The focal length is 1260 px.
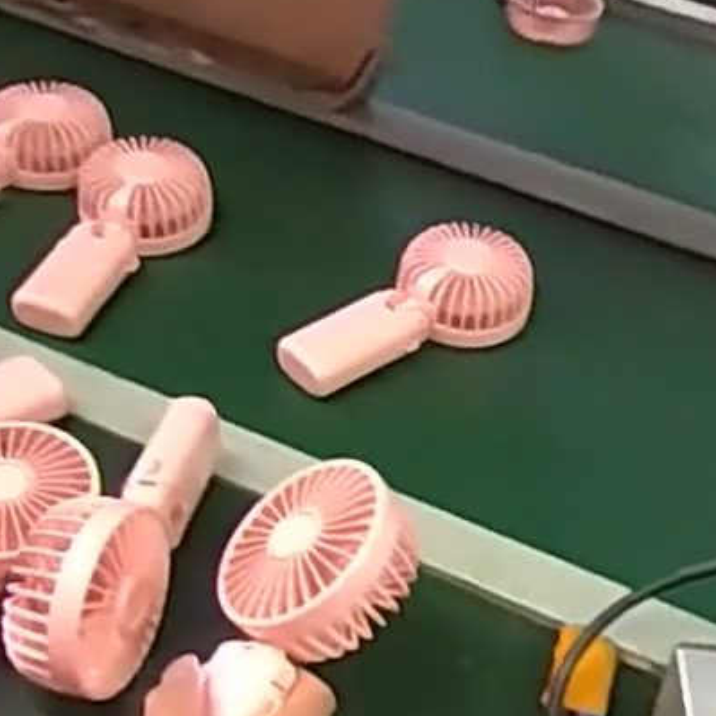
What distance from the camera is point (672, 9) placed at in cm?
120.9

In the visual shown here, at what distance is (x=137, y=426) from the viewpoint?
2.382 feet

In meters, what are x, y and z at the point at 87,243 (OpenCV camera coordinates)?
(-0.170, -0.071, 0.815)

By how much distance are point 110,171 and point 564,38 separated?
0.498 m

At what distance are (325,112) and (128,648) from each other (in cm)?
53.9

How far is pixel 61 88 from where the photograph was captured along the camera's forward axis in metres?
0.908

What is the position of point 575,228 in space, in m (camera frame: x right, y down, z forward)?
(0.164, -0.097, 0.952)

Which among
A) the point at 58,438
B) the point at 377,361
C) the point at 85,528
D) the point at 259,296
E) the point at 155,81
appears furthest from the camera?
the point at 155,81

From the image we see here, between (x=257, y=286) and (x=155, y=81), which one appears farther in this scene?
(x=155, y=81)

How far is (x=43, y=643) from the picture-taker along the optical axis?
0.537 meters

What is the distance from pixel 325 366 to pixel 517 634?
0.704 ft

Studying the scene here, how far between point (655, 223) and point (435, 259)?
0.205 metres

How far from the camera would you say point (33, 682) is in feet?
1.810

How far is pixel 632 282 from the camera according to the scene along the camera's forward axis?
94.1 centimetres

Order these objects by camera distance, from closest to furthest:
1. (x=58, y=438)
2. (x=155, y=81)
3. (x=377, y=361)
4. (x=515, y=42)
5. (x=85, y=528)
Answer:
(x=85, y=528) < (x=58, y=438) < (x=377, y=361) < (x=155, y=81) < (x=515, y=42)

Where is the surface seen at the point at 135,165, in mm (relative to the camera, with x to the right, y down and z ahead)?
(-147, -127, 862)

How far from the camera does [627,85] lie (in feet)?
3.636

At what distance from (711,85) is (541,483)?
1.255 feet

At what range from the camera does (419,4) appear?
1.210m

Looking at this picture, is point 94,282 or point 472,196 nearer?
point 94,282

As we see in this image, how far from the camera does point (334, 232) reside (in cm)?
94.8

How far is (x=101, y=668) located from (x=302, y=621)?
9.9 centimetres
